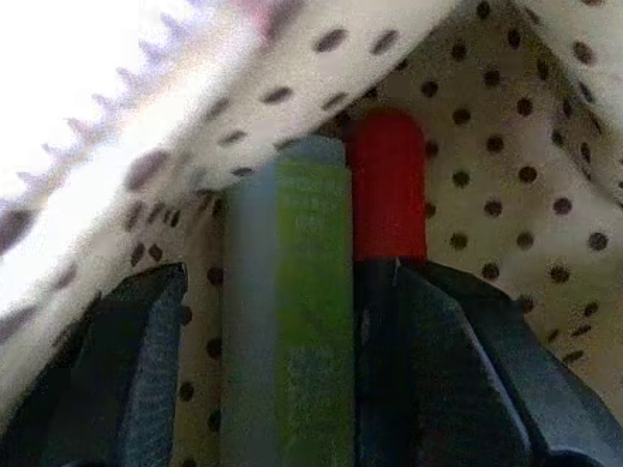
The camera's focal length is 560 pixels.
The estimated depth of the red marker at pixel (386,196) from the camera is 11.8cm.
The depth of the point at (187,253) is 11.9cm.
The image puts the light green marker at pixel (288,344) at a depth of 10.2cm.
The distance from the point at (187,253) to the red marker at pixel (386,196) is 4.4cm.
